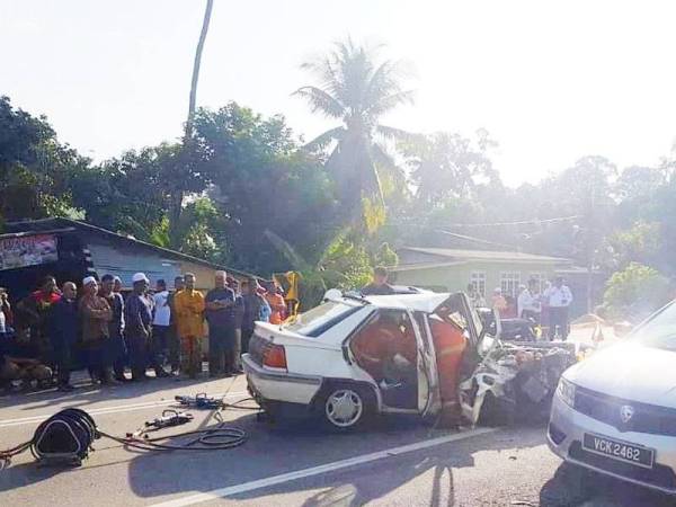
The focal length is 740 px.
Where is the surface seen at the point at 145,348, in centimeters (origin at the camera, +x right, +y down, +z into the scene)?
(-305, 151, 1179)

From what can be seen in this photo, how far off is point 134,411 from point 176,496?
11.8 feet

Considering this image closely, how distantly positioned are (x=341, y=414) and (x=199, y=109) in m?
18.7

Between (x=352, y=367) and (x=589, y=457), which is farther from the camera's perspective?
(x=352, y=367)

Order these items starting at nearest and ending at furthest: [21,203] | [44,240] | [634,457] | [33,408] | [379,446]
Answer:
1. [634,457]
2. [379,446]
3. [33,408]
4. [44,240]
5. [21,203]

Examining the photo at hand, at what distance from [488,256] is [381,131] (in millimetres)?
8079

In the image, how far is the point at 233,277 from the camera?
623 inches

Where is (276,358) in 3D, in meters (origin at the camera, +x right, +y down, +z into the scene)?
(-0.62, 1.07, 7.52)

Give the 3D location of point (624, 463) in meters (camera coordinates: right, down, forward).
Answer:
(2.00, 1.46, 5.16)

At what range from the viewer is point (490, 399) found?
26.8 feet

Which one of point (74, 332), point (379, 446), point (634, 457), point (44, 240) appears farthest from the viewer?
point (44, 240)

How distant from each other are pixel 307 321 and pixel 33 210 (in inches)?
634

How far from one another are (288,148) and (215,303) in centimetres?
1392

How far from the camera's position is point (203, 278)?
16016mm

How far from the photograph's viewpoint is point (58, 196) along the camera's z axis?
81.4ft

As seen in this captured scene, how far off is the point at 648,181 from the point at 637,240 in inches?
1087

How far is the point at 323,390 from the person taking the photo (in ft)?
24.5

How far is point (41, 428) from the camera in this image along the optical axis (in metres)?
6.43

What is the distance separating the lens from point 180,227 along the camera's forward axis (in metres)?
22.9

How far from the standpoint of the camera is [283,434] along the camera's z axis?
25.3 ft

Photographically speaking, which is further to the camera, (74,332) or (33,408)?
(74,332)

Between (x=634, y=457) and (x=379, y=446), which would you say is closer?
(x=634, y=457)

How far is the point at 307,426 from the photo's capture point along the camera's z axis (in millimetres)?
7961
